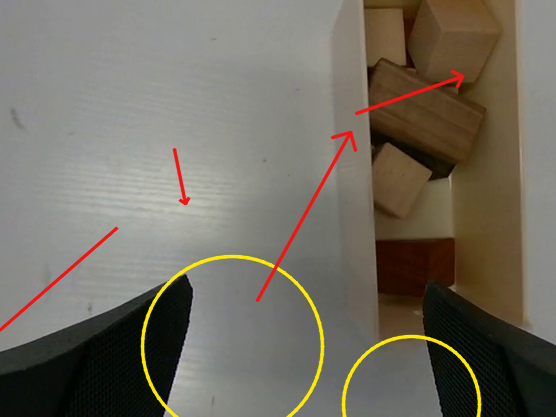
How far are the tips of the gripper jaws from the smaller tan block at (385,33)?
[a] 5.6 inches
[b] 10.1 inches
a
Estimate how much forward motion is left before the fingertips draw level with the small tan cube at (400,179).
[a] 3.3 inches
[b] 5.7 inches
a
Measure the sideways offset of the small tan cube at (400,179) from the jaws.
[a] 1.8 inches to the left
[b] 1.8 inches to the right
b
